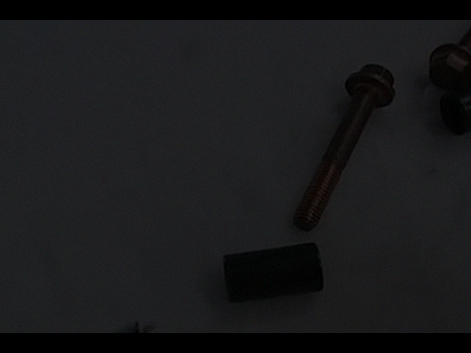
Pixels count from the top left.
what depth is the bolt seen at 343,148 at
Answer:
23.3 centimeters
